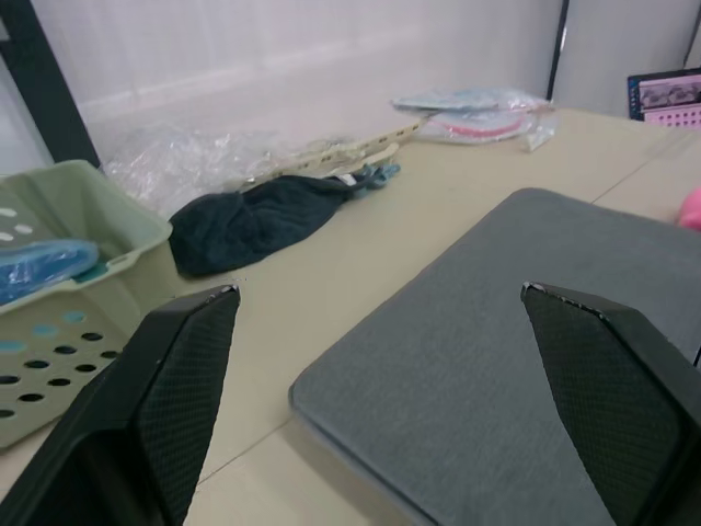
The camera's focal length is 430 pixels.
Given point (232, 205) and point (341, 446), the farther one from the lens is point (232, 205).
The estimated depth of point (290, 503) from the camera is 0.285 metres.
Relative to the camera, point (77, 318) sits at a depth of 0.283 metres.
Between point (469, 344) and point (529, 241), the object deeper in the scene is point (529, 241).
